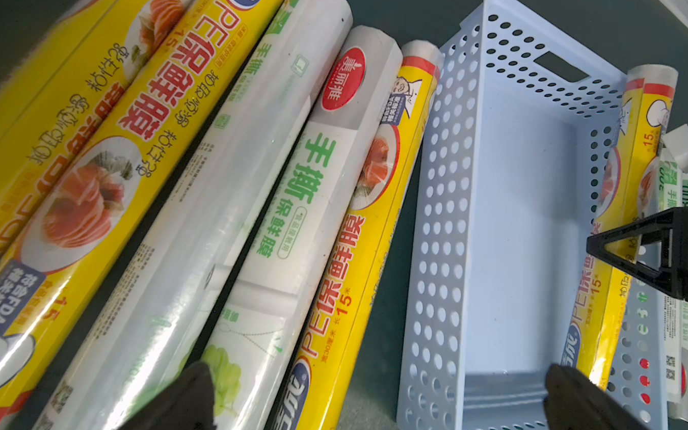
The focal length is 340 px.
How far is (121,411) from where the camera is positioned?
0.182 meters

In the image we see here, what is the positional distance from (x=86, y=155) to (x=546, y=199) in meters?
0.402

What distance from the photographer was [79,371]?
0.180 meters

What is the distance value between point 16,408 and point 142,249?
0.264 ft

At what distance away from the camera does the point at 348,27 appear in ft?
0.807

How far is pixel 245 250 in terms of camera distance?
0.796ft

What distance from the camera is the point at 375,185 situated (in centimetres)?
24.8

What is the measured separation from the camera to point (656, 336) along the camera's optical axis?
307mm

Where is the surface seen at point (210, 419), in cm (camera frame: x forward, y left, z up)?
(10.3, 3.6, -5.2)

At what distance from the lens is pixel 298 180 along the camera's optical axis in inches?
8.75

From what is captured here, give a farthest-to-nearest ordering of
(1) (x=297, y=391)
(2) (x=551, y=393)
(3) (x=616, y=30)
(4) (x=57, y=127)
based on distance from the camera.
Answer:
(3) (x=616, y=30) > (1) (x=297, y=391) > (4) (x=57, y=127) > (2) (x=551, y=393)

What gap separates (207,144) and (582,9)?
524 mm

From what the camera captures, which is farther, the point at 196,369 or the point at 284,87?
the point at 284,87

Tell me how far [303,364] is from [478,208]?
0.687 ft

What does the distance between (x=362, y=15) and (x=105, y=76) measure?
199mm

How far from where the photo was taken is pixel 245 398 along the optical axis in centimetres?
20.1

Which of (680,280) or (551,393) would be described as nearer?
(551,393)

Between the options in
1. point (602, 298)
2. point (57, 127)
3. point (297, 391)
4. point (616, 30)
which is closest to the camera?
point (57, 127)

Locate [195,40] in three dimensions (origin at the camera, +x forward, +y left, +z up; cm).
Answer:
(20.4, 8.4, 9.5)

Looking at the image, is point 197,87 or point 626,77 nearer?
point 197,87

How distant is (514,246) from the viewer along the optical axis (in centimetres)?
34.5

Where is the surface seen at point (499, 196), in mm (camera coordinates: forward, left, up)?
(341, -162, 18)
